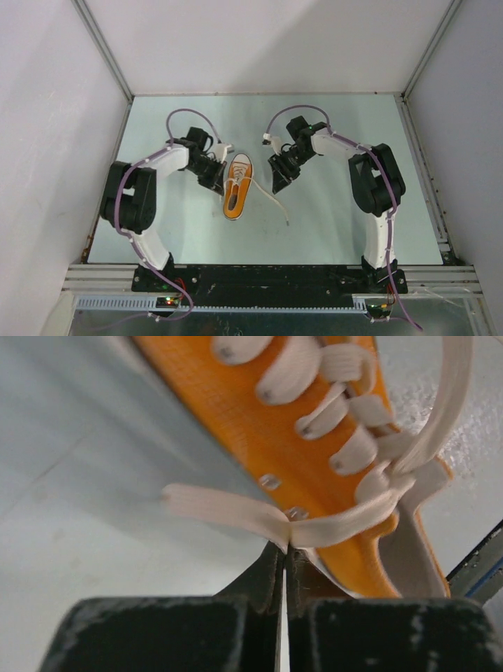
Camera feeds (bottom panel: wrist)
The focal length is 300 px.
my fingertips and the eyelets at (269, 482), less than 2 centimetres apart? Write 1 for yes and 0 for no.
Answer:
0
